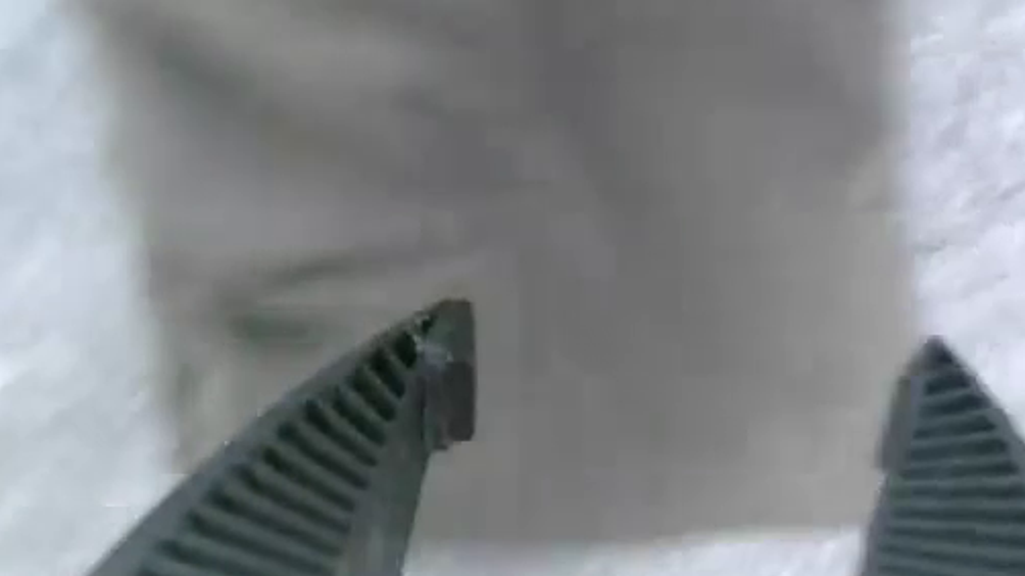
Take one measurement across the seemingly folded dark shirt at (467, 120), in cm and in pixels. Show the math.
Real size: about 16.2 cm
Edges: (117, 151), (890, 84)
Size in the image = sqrt((890 - 117)^2 + (151 - 84)^2) = 776 px
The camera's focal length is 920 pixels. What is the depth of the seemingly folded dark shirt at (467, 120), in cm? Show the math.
Distance from the camera = focal length * real size / size in the image = 920 * 16.2 / 776 = 19.2 cm
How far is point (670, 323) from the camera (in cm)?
20.3
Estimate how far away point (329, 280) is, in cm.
19.7
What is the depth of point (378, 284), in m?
0.20
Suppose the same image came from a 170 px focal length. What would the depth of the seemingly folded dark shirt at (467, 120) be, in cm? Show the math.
Distance from the camera = focal length * real size / size in the image = 170 * 16.2 / 776 = 3.5 cm
